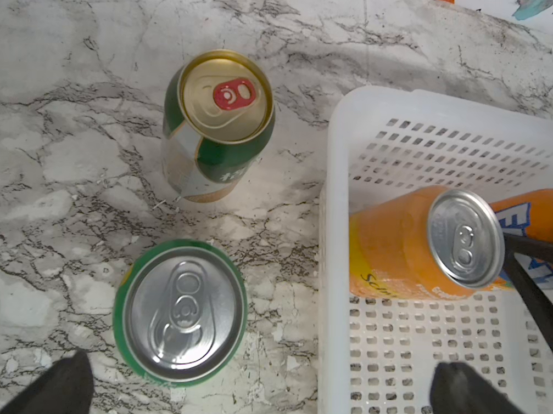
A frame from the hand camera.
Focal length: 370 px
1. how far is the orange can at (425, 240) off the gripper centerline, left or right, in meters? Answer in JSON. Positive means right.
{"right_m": 0.091}
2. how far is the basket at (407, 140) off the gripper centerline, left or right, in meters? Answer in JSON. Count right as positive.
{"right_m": 0.109}
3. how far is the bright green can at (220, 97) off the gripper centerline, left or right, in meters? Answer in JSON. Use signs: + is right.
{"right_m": -0.022}
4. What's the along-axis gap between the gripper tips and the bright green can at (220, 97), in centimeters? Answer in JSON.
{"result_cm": 13.4}
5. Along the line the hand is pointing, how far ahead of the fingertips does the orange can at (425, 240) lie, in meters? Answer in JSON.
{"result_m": 0.102}
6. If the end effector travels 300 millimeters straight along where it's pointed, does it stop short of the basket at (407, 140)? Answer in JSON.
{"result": false}
